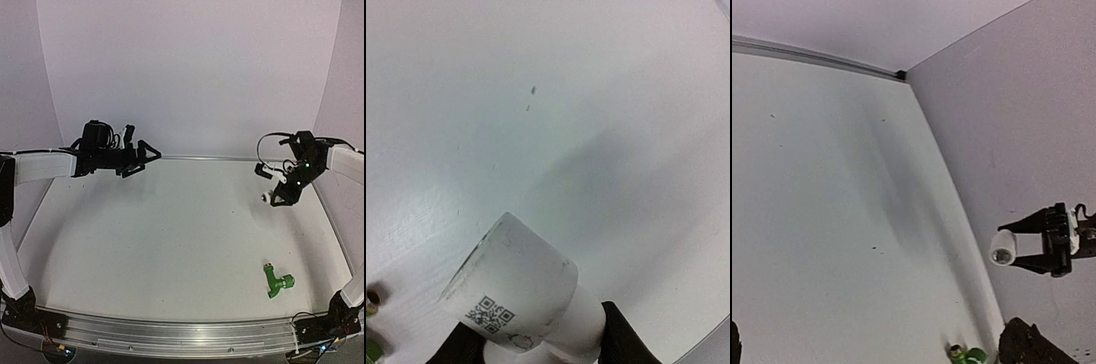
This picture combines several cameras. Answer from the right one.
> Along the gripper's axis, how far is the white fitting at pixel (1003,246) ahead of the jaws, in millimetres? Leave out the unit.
249
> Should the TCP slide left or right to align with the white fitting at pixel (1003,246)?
right
